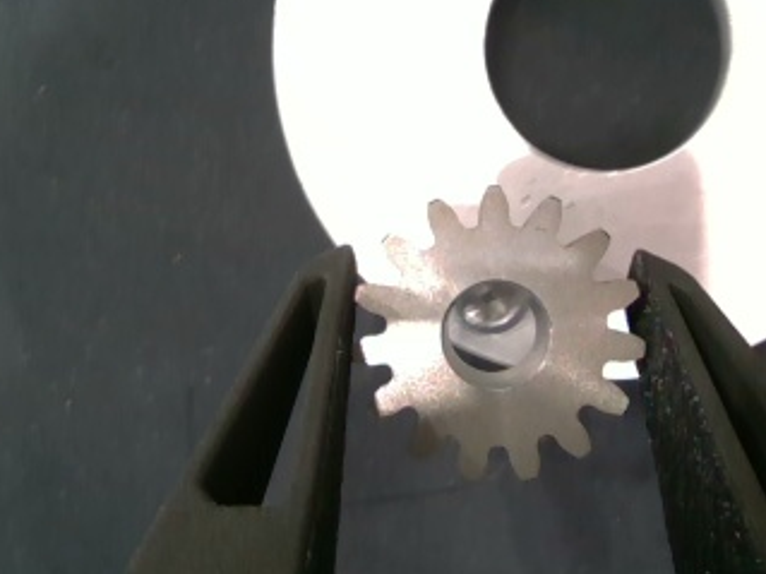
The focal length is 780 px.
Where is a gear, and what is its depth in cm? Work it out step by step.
Position in the image: (498, 344)
Edges: (488, 191), (514, 468)
Span in pixels = √((514 - 488)² + (468 - 191)²) = 278 px
Physical span ≈ 3.9 cm
Distance = focal length · physical span / span in pixels = 780 · 3.9 / 278 = 10.9 cm
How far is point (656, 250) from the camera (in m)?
0.167
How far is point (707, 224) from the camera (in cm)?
16.7
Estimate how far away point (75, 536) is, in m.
0.189
